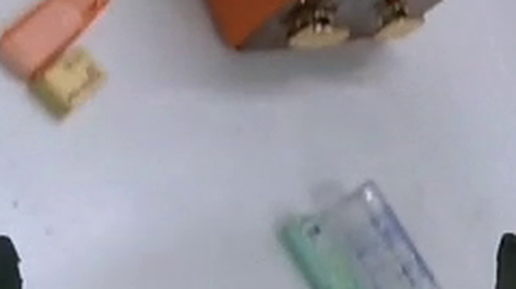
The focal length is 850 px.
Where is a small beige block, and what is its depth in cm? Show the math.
Position in the image: (74, 78)
Opposite edges: (43, 103), (94, 59)
Apparent span = sqrt((94 - 43)^2 + (103 - 59)^2) = 67 px
Actual span ≈ 3.5 cm
Distance from the camera = focal length * actual span / apparent span = 850 * 3.5 / 67 = 44.4 cm
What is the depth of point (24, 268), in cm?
37.2
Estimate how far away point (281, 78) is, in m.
0.533
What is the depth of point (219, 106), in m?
0.489
